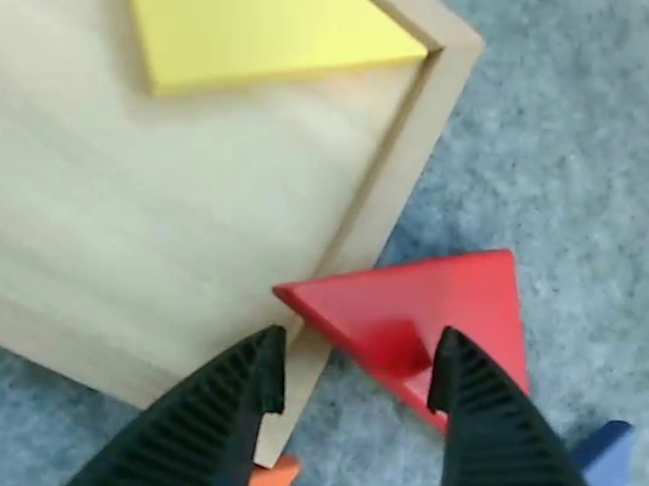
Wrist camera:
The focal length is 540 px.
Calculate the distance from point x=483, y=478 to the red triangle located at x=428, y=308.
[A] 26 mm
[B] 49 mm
[B] 49 mm
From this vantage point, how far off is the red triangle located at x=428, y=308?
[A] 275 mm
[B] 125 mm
[B] 125 mm
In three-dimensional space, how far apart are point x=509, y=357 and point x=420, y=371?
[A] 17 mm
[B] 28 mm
[B] 28 mm
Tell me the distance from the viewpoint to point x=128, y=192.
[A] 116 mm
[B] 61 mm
[A] 116 mm
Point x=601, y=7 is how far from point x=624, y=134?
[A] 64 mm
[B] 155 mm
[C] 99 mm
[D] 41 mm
[D] 41 mm
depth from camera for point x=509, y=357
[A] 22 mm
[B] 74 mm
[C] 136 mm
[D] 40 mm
[C] 136 mm
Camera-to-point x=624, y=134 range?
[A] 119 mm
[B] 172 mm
[B] 172 mm
